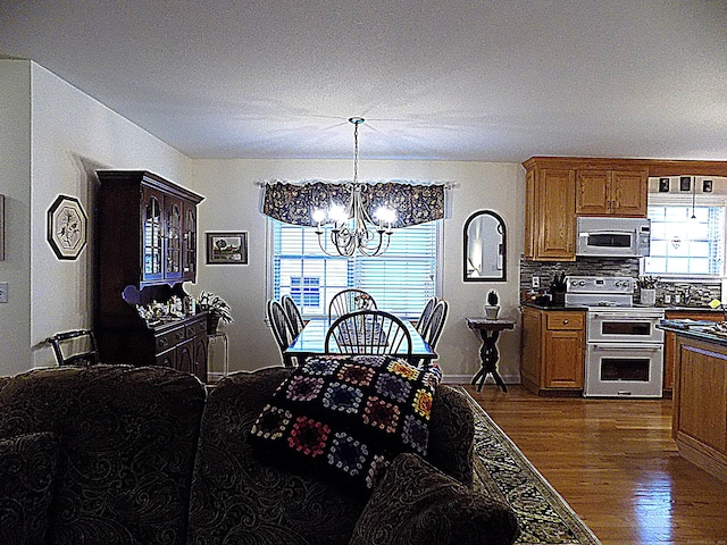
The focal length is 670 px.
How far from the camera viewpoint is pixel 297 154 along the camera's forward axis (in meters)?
7.14

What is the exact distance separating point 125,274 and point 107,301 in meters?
0.24

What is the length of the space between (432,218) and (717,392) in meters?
3.79

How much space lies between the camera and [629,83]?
4.12m

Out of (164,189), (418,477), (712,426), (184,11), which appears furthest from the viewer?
(164,189)

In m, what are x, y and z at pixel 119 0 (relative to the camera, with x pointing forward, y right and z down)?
(2.93, -1.06, -1.18)

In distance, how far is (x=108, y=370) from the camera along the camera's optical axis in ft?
7.34

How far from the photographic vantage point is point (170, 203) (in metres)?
5.57

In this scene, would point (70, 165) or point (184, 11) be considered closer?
point (184, 11)

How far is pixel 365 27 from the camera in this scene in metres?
3.23

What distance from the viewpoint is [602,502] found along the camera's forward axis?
3816 mm

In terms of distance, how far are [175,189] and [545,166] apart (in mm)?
3763

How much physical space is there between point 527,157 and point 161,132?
3.67 m

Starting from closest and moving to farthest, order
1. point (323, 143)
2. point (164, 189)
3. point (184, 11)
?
1. point (184, 11)
2. point (164, 189)
3. point (323, 143)

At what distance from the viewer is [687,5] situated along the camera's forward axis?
9.46 feet

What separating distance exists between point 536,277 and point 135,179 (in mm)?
4495

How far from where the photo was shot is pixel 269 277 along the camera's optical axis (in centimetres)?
744

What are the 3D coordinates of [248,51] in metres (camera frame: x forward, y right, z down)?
(3.61, -0.62, -1.18)

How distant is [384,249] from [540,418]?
237cm

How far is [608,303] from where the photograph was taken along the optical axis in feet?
23.9

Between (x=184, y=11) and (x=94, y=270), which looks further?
(x=94, y=270)

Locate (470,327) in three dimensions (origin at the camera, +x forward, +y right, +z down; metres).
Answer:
(7.13, 1.14, 0.58)

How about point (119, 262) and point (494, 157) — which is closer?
point (119, 262)
